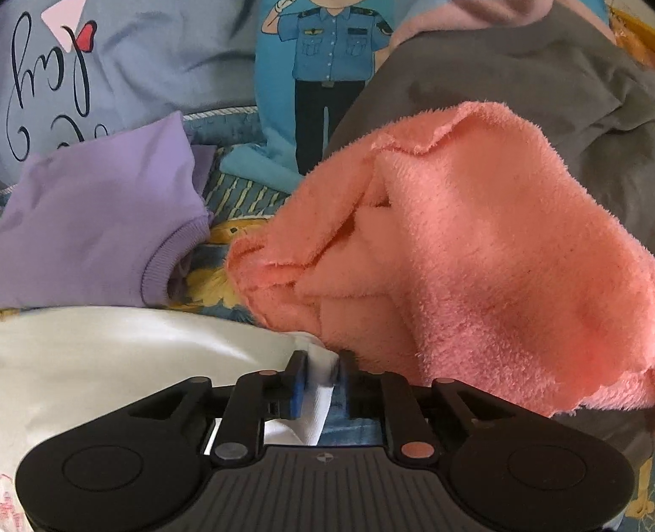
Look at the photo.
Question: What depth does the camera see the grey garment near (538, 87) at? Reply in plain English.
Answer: The range from the camera to the grey garment near (538, 87) is 5.1 inches.

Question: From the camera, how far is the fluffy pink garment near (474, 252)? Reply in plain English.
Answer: The depth at the fluffy pink garment near (474, 252) is 4.7 inches.

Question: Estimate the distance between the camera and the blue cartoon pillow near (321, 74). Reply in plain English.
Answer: In camera coordinates, the blue cartoon pillow near (321, 74) has a depth of 8.4 inches.

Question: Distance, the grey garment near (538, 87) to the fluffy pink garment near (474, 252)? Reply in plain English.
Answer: Taking depth into account, the grey garment near (538, 87) and the fluffy pink garment near (474, 252) are 4.6 inches apart.

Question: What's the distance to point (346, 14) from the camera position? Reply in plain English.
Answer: From the viewpoint of this photo, point (346, 14) is 7.5 inches away.

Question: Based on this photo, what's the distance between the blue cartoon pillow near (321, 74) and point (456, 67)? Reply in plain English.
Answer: From the blue cartoon pillow near (321, 74) to point (456, 67) it is 4.5 inches.

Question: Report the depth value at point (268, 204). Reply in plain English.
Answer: The distance between the camera and point (268, 204) comes out to 10.0 inches.

